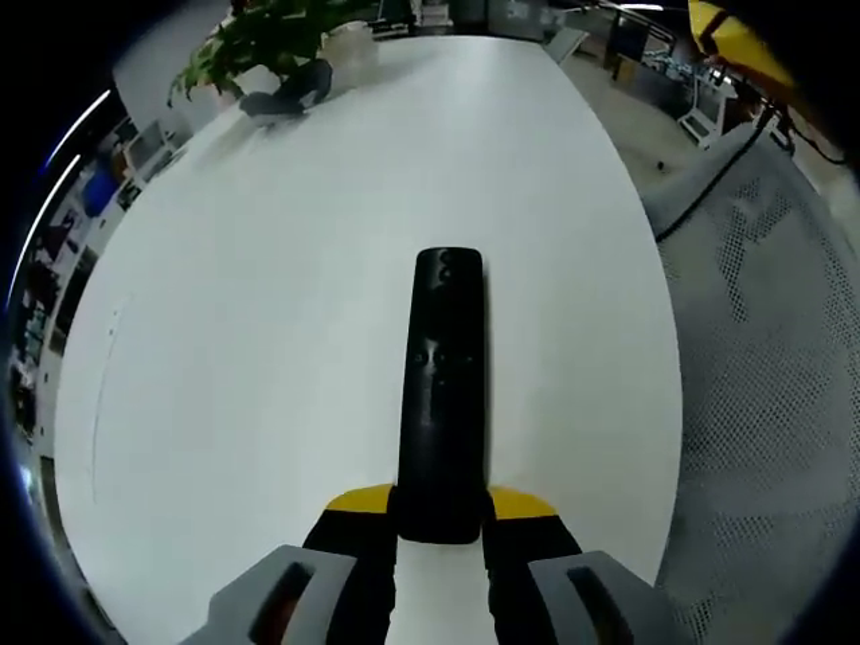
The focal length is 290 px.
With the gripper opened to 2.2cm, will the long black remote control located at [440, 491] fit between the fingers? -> no
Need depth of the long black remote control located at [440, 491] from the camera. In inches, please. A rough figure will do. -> The camera is 4in from the long black remote control located at [440, 491].
